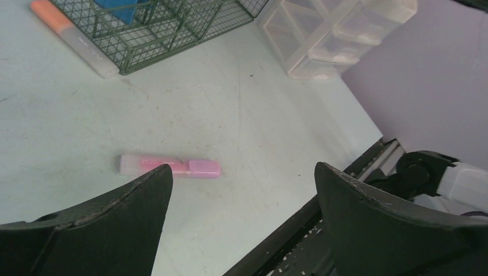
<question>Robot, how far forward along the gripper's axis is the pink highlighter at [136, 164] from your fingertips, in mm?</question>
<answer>67</answer>
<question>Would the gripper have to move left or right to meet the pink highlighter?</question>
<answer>left</answer>
